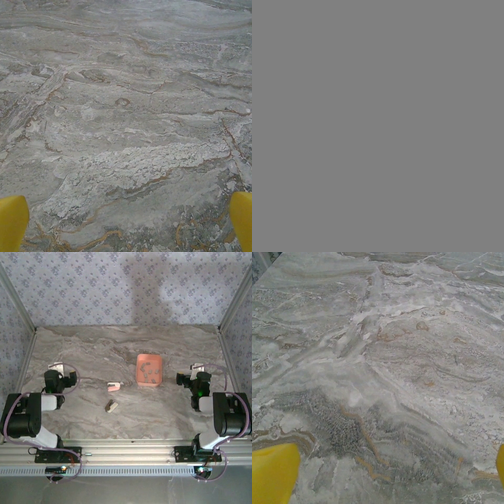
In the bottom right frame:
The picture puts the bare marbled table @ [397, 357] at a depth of 20 cm.
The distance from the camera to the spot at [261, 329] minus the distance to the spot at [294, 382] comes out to 5 cm.
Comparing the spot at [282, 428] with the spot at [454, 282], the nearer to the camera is the spot at [282, 428].
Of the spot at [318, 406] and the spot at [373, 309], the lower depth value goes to the spot at [318, 406].
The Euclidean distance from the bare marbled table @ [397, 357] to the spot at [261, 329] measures 16 cm.
